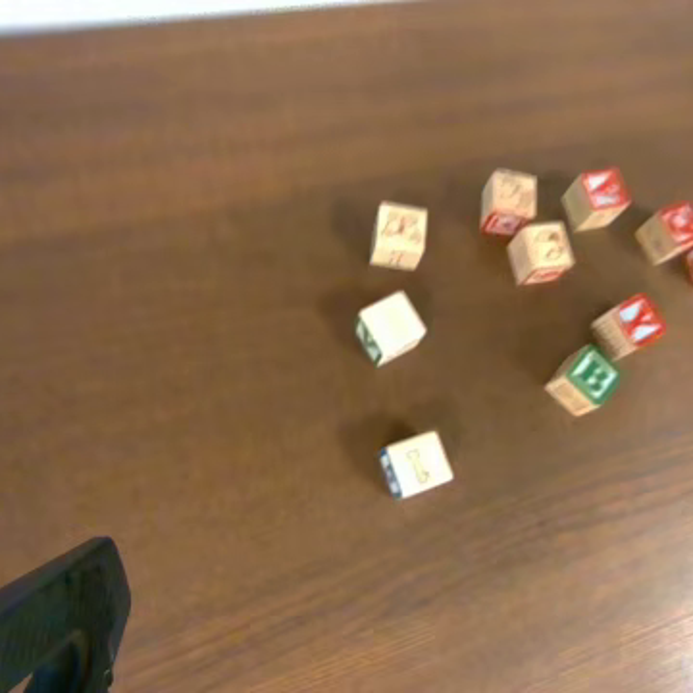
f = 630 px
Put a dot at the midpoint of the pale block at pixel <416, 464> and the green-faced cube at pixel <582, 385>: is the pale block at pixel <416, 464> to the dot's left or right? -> left
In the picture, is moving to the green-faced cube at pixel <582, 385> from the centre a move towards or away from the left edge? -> away from
